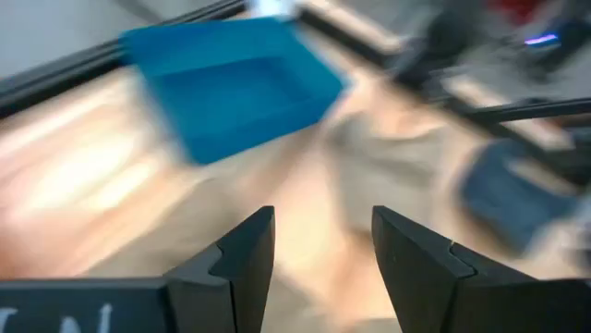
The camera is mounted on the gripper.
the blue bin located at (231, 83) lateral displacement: left 11.3 centimeters
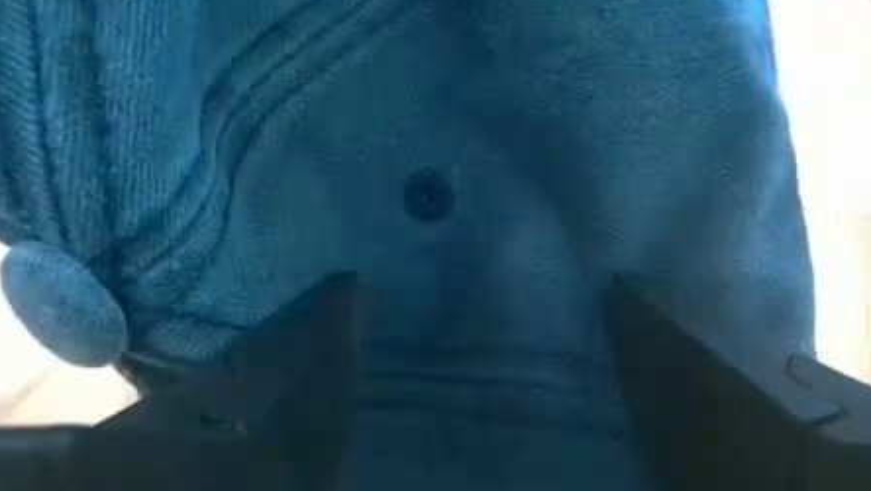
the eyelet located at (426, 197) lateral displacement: left 1.1 centimeters
